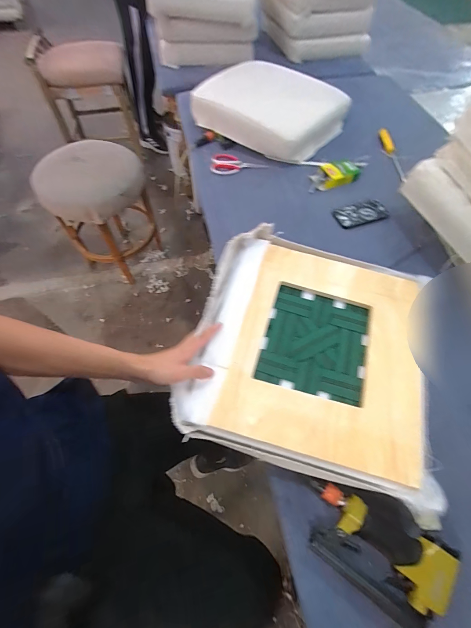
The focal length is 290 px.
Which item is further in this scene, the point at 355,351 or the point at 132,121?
the point at 132,121

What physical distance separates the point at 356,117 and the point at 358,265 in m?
1.035

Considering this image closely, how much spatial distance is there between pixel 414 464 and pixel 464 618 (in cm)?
23.4

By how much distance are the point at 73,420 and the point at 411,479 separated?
53.6cm

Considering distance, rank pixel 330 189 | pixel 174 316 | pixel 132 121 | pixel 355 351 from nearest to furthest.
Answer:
pixel 355 351, pixel 330 189, pixel 174 316, pixel 132 121

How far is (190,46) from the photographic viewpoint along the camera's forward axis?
4.168 feet

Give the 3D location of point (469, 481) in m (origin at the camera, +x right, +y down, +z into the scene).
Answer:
(0.449, 0.321, 0.548)

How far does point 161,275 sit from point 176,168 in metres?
1.005

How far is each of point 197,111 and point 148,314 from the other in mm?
953

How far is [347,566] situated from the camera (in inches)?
18.31

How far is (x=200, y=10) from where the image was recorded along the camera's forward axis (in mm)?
1096

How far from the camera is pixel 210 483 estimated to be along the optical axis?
1202 millimetres

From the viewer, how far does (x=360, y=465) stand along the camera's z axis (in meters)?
0.467

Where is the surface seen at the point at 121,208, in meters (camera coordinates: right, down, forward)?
(-0.492, -0.454, 1.227)

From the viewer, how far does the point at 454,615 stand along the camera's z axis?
439 millimetres

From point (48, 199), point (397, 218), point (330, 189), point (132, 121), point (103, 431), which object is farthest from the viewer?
point (132, 121)

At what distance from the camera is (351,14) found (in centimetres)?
129.8

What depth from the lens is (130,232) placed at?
1.876 metres

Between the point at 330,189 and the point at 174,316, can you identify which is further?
the point at 174,316

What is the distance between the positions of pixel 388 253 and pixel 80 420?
845 mm

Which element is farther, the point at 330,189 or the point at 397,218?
the point at 330,189

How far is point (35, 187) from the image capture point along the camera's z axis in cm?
123.2

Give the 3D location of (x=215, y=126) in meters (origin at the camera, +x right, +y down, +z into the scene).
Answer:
(-0.075, -0.687, 1.044)
